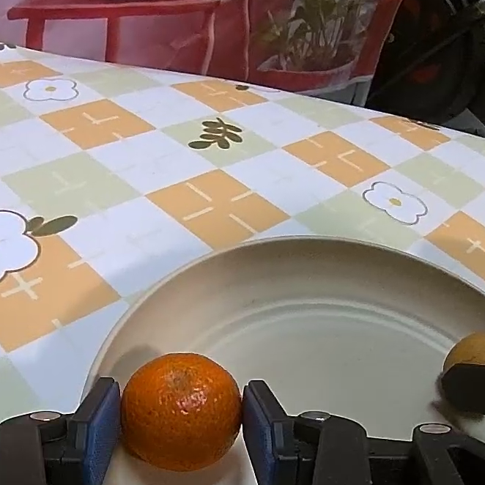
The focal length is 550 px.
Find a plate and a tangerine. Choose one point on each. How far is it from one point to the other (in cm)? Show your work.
Plate: pixel (349, 328), depth: about 21.8 cm
Tangerine: pixel (182, 404), depth: about 14.8 cm
Difference in the image plane: about 7.1 cm
Depth difference = 21.8 - 14.8 = 7.0 cm
Total distance = sqrt(difference in the image plane^2 + depth difference^2) = sqrt(7.1^2 + 7.0^2) = 10.0 cm
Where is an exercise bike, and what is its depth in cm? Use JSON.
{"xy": [438, 67], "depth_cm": 121.2}
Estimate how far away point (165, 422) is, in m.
0.146
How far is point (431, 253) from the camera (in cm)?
27.8
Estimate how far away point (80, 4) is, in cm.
68.1
